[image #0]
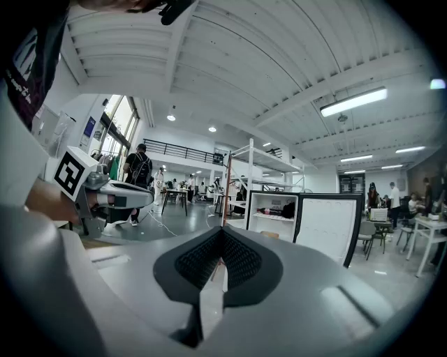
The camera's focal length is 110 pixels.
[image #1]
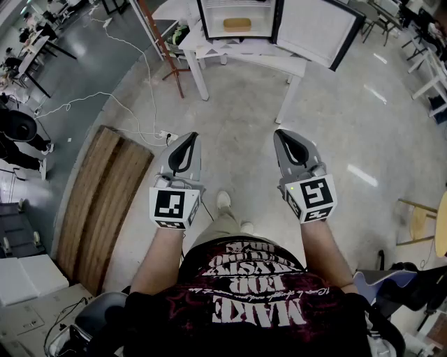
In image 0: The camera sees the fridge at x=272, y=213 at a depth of 3.0 feet.
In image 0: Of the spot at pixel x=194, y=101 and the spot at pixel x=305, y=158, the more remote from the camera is the spot at pixel x=305, y=158.
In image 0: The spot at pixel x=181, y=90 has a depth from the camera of 5.0 feet.
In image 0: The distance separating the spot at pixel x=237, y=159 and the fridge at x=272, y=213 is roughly 4.6 feet.
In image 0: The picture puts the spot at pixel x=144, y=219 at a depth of 6.7 feet.
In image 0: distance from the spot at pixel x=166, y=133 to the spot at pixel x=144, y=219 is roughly 19.6 feet
